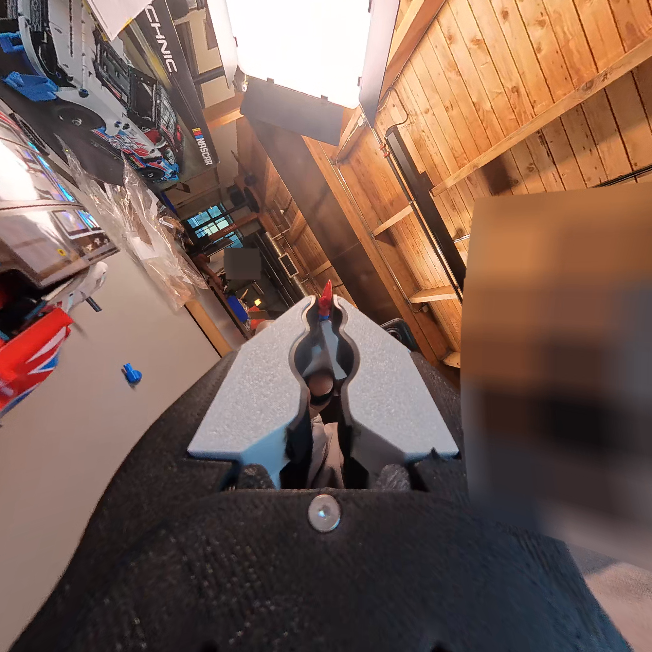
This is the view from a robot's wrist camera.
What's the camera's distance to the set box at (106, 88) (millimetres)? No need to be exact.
423mm.
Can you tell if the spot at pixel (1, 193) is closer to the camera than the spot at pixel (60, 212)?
Yes.
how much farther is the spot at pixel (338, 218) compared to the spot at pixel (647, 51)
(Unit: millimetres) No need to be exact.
2875mm.
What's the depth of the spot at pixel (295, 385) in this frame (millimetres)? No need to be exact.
82mm.
